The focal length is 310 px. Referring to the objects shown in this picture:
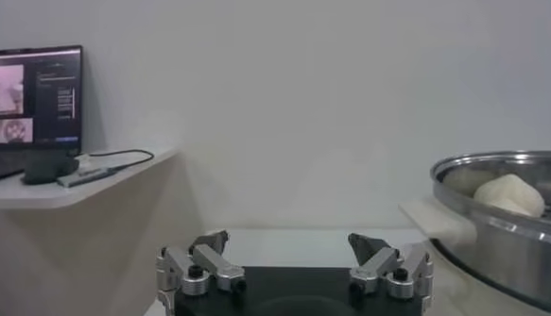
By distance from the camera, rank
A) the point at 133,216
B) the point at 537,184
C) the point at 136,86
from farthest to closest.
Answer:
the point at 133,216 → the point at 136,86 → the point at 537,184

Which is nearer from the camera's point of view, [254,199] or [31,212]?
[254,199]

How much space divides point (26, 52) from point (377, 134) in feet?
2.765

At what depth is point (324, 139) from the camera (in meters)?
0.697

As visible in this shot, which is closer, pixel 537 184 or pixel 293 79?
pixel 537 184

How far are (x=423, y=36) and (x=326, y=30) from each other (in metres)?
0.200

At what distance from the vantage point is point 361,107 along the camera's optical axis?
2.214 ft

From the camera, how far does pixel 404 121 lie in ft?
2.190

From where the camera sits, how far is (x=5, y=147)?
73.0 cm

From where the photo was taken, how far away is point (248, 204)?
746 millimetres

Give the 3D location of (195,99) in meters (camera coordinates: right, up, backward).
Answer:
(-0.186, 0.135, -0.723)

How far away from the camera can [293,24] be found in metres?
0.667

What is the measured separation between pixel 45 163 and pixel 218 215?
0.375m

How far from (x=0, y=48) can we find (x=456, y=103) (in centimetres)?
108.2

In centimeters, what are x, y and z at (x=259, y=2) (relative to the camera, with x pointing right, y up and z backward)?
(-3.5, 33.4, -66.9)

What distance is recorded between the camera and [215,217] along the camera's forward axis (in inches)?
30.09

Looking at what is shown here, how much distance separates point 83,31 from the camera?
733mm
